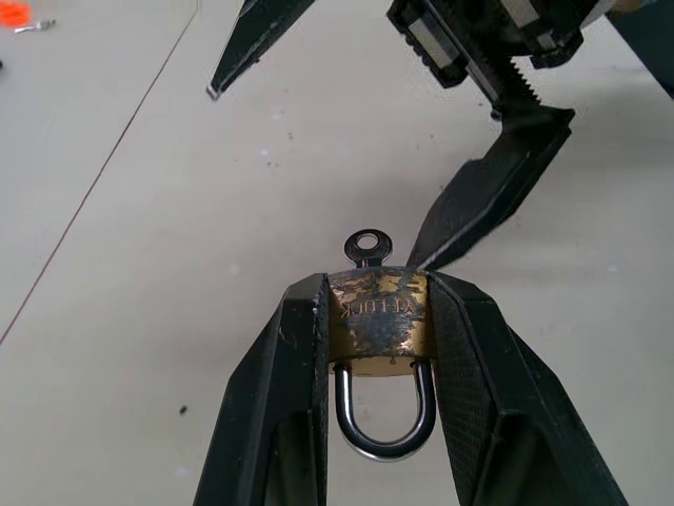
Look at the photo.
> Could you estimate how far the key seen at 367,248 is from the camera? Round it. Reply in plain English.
Around 11 cm.
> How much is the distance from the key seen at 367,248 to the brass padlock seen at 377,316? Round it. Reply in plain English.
They're about 3 cm apart.
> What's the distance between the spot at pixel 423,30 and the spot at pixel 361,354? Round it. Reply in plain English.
About 10 cm, straight-line.
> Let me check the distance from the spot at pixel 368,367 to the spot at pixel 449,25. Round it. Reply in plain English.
10 cm
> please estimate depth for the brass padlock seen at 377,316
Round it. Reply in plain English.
9 cm, roughly.
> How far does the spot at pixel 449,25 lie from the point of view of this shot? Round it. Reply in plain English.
12 cm.
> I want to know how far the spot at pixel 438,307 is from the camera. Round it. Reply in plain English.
The depth is 9 cm.
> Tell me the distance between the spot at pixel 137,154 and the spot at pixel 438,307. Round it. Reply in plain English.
That's roughly 24 cm.
